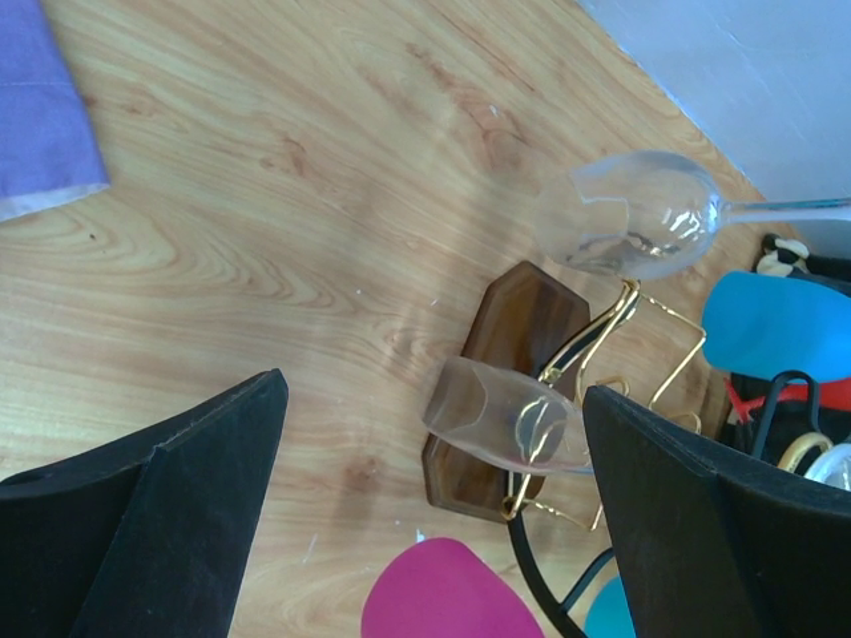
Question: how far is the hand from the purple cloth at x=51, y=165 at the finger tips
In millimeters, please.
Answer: 222 millimeters away.

